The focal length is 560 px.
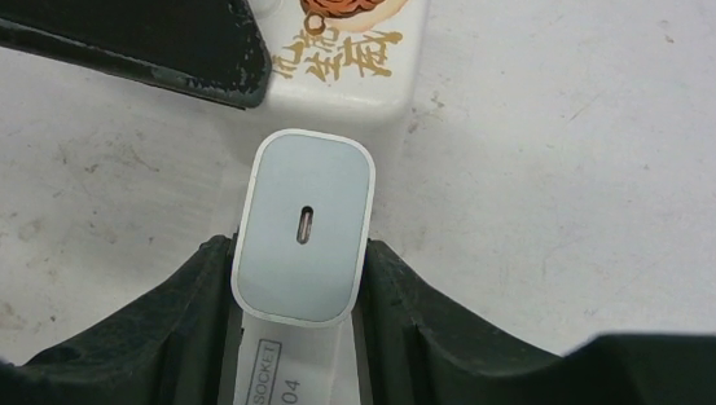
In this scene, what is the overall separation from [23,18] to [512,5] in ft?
0.72

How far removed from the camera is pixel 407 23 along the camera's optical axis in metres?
0.14

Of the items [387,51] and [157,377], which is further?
[387,51]

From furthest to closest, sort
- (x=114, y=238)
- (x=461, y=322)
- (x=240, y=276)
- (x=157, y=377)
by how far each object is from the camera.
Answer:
1. (x=114, y=238)
2. (x=240, y=276)
3. (x=461, y=322)
4. (x=157, y=377)

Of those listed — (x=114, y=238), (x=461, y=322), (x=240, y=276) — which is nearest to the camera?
(x=461, y=322)

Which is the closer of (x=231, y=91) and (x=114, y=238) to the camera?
(x=231, y=91)

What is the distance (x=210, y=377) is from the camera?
105 mm

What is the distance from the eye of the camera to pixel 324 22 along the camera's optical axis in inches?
5.40

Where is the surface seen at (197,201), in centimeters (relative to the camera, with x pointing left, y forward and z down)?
(6.3, 21.4, -0.1)

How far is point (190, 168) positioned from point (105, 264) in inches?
1.91

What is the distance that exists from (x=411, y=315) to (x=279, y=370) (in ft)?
0.30

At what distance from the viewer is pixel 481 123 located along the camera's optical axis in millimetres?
236

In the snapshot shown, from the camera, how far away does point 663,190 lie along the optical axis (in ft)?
0.77

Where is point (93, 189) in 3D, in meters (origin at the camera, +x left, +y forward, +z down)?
(0.103, 0.211, -0.005)

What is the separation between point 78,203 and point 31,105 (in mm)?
48

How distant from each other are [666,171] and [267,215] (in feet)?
0.61

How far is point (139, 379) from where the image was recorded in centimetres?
6.1

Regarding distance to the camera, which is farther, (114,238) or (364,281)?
(114,238)

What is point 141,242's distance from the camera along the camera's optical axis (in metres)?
0.21

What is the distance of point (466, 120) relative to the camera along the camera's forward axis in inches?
9.27

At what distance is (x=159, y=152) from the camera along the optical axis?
218 mm

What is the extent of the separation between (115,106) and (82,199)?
4.1cm

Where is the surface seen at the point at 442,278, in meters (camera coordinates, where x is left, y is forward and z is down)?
(-0.031, 0.217, 0.029)
